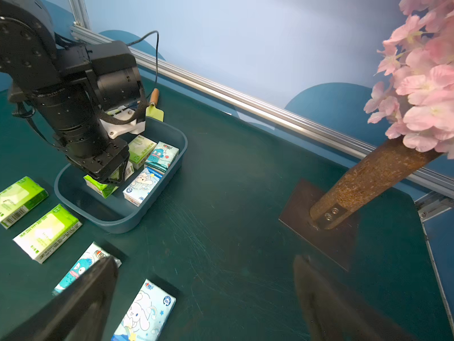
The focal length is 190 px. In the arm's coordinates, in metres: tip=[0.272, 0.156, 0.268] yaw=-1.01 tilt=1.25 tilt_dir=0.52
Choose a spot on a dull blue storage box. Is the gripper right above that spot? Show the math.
Dull blue storage box: pixel (113, 213)
Going straight down, the gripper lands at: (179, 331)
Offset right in the picture ≈ -0.143 m
Offset up in the picture ≈ 0.160 m
Picture right, in the arm's axes = (cos(yaw), sin(yaw)) = (cos(-1.01), sin(-1.01)) = (0.532, -0.847)
Picture up, in the arm's axes = (-sin(yaw), cos(yaw)) = (0.847, 0.532)
Move = offset right × picture right + offset up × picture up = -0.143 × (0.532, -0.847) + 0.160 × (0.847, 0.532) = (0.059, 0.206) m
New position = tip + move = (0.272, 0.156) + (0.059, 0.206) = (0.331, 0.362) m
Distance to move = √(0.059² + 0.206²) = 0.214 m
Lined up (within 0.02 m)? 0.214 ≥ 0.02, so no
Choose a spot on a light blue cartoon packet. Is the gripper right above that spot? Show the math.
Light blue cartoon packet: pixel (143, 321)
Going straight down, the gripper lands at: (179, 331)
Offset right in the picture ≈ -0.051 m
Offset up in the picture ≈ 0.007 m
Picture right, in the arm's axes = (cos(yaw), sin(yaw)) = (cos(-1.01), sin(-1.01)) = (0.532, -0.847)
Picture up, in the arm's axes = (-sin(yaw), cos(yaw)) = (0.847, 0.532)
Move = offset right × picture right + offset up × picture up = -0.051 × (0.532, -0.847) + 0.007 × (0.847, 0.532) = (-0.021, 0.047) m
New position = tip + move = (0.272, 0.156) + (-0.021, 0.047) = (0.251, 0.203) m
Distance to move = √((-0.021)² + 0.047²) = 0.051 m
Lined up (within 0.02 m)? 0.051 ≥ 0.02, so no
